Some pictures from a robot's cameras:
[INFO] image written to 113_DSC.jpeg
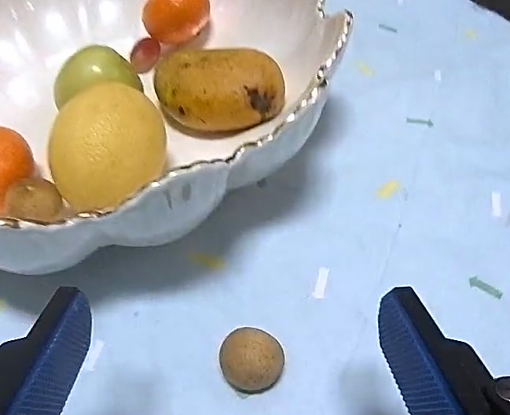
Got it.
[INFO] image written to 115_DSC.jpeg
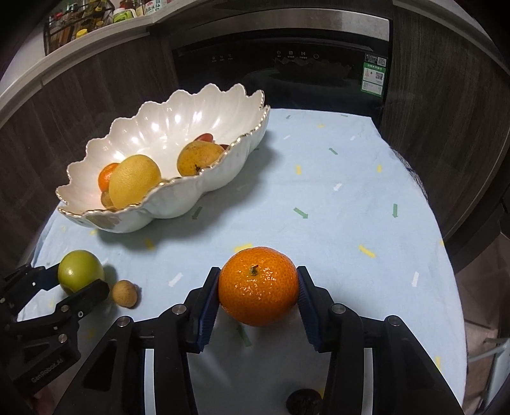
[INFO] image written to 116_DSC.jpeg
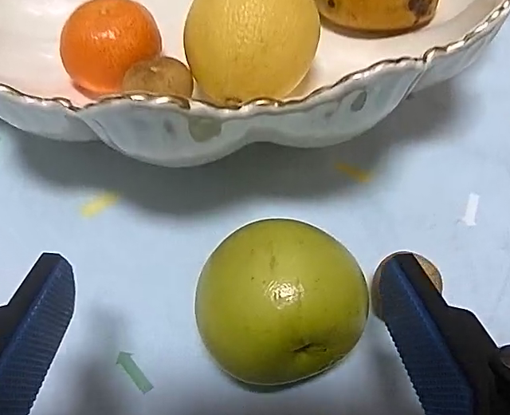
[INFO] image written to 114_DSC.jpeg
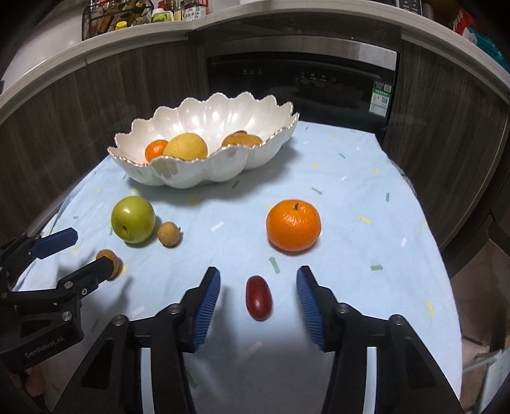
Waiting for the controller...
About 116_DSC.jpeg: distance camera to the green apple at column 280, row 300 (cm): 12
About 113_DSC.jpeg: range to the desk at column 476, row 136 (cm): 25
